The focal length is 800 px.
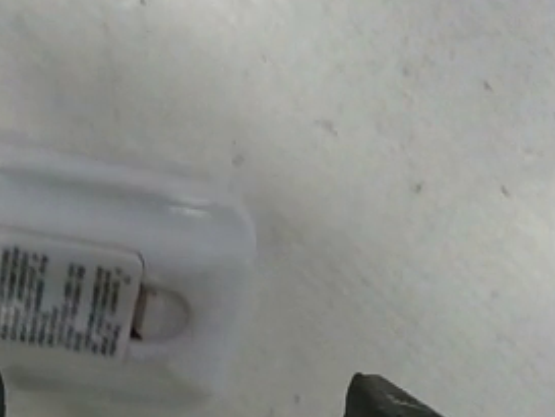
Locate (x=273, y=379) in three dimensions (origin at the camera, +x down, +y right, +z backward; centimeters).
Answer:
(3.9, -0.1, -18.3)

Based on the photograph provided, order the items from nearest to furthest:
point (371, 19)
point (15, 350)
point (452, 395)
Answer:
1. point (15, 350)
2. point (371, 19)
3. point (452, 395)

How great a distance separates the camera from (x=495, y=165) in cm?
18.1

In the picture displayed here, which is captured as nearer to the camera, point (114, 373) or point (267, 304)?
point (114, 373)

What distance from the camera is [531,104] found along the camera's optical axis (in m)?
0.179

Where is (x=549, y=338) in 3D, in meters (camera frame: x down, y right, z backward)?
(0.031, 0.064, -0.194)

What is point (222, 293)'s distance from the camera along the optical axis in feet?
0.513

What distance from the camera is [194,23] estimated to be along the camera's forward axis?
0.529 feet

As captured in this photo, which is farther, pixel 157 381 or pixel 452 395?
pixel 452 395

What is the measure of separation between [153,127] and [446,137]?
6.2 cm

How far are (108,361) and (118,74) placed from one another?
0.057 metres

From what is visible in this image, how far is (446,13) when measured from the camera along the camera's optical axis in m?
0.171

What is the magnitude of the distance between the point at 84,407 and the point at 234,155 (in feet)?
0.217

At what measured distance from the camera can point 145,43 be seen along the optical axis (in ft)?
0.526

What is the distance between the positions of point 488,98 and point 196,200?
0.065 metres

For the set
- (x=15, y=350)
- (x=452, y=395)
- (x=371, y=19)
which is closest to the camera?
(x=15, y=350)

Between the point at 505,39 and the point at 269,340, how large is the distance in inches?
3.17

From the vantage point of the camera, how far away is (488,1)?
0.565ft

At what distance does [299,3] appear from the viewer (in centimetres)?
16.5

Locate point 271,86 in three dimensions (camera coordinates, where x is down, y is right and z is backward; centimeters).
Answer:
(-2.5, -0.2, -16.7)

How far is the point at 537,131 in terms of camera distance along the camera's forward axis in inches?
7.13

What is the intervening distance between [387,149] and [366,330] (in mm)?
41

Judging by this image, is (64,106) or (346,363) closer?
(64,106)
